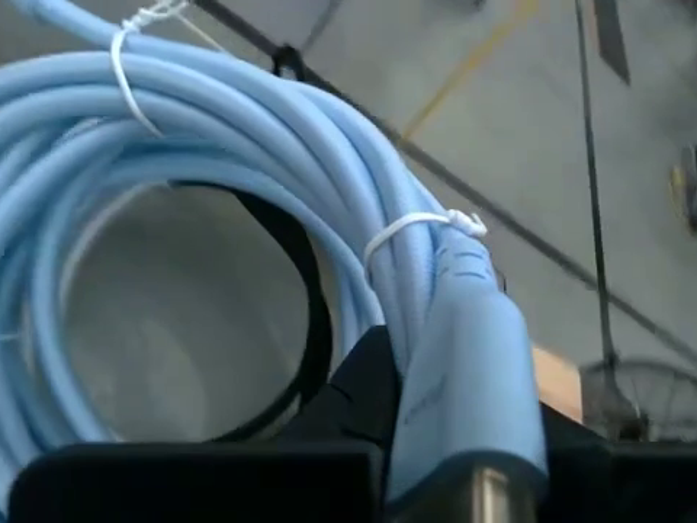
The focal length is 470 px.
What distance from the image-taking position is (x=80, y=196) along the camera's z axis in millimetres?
125

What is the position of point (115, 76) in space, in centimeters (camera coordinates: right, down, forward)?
(-5.4, -4.3, 10.8)

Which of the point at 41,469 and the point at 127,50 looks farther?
the point at 127,50

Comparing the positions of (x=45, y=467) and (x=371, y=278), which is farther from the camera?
(x=371, y=278)

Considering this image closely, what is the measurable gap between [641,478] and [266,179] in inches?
4.40

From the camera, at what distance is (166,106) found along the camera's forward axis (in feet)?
0.36

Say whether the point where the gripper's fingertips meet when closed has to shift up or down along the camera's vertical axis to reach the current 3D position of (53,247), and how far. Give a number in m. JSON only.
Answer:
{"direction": "up", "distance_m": 0.023}

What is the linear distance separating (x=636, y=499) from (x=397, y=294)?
0.203 feet

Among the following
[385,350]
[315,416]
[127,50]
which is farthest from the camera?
[127,50]

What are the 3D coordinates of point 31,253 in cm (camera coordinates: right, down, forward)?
(-8.3, -0.2, 12.3)

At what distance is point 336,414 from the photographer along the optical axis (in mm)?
64

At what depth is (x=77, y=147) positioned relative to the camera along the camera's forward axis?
0.12m

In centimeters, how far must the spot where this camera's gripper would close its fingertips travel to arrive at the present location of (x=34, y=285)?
9.6

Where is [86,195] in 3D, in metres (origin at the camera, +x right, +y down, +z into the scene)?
(-0.071, -0.018, 0.126)

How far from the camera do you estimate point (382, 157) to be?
10.8cm

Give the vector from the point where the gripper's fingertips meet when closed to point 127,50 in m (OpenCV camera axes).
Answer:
(-0.065, -0.069, 0.003)

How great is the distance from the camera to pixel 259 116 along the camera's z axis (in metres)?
0.11

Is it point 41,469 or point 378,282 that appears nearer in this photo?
point 41,469

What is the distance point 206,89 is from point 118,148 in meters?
0.03

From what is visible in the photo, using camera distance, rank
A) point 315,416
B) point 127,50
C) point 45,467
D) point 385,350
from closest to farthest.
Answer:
1. point 45,467
2. point 315,416
3. point 385,350
4. point 127,50

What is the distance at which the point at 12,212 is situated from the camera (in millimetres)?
111

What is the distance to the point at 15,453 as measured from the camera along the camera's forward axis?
0.11m

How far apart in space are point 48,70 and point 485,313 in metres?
0.11

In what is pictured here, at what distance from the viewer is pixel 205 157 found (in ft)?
0.42
